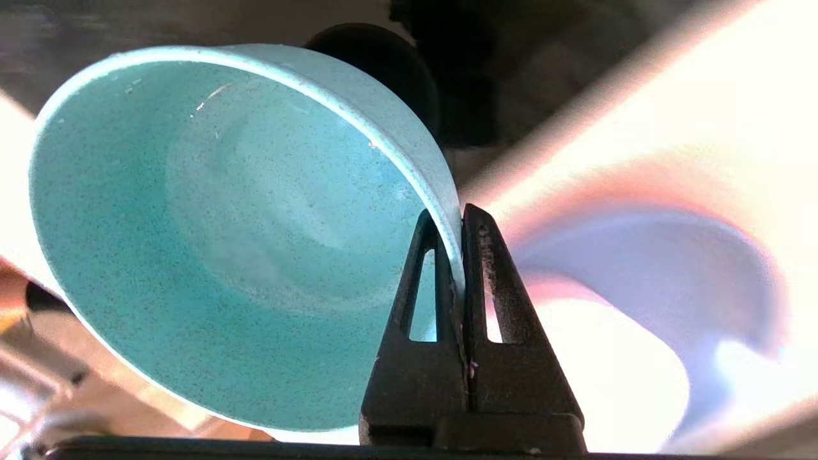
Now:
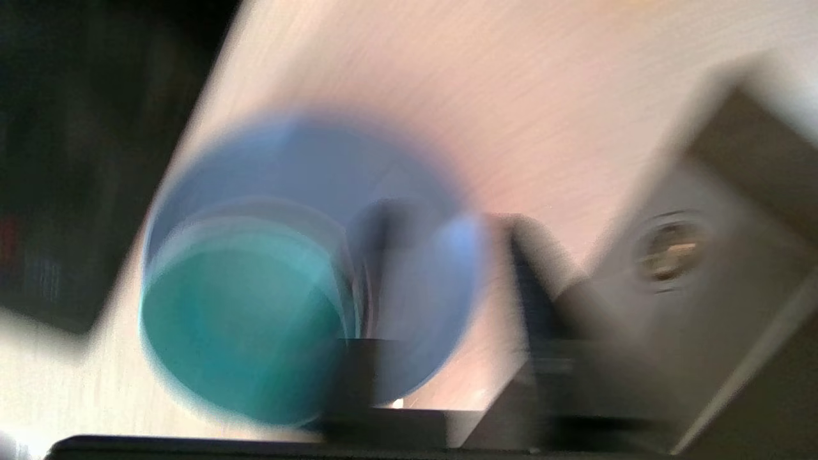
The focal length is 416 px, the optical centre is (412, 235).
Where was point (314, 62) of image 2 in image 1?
[680, 146]
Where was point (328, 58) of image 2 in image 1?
[697, 146]
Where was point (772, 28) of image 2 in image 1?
out of view
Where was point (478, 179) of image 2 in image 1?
[748, 302]
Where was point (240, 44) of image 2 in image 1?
[621, 100]
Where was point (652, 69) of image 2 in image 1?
out of view
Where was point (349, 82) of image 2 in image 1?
[701, 177]
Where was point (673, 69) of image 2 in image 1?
out of view
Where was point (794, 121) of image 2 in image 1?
out of view
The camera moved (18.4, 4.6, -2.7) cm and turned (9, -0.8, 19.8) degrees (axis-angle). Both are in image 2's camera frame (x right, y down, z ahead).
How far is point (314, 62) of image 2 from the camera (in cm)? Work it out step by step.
Match in image 1: (680, 146)
Lens distortion: small
Corrected for the turn = (680, 146) rotated by (-9, 0.8, -19.8) degrees = (644, 128)
Parallax in x = 644 - 314 = 330 px
Pixels from centre = 644 - 412 = 232 px
Depth = (focal length * move right - pixels from centre * move ahead) / parallax = (416 * 18.4 - 232 * (-2.7)) / 330 = (7654.4 - (-626.4)) / 330 = 8280.8 / 330 = 25.1 cm
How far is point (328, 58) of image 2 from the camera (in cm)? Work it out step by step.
Match in image 1: (697, 146)
Lens distortion: small
Corrected for the turn = (697, 146) rotated by (-9, 0.8, -19.8) degrees = (660, 122)
Parallax in x = 660 - 328 = 332 px
Pixels from centre = 660 - 412 = 248 px
Depth = (focal length * move right - pixels from centre * move ahead) / parallax = (416 * 18.4 - 248 * (-2.7)) / 332 = (7654.4 - (-669.6)) / 332 = 8324 / 332 = 25.1 cm
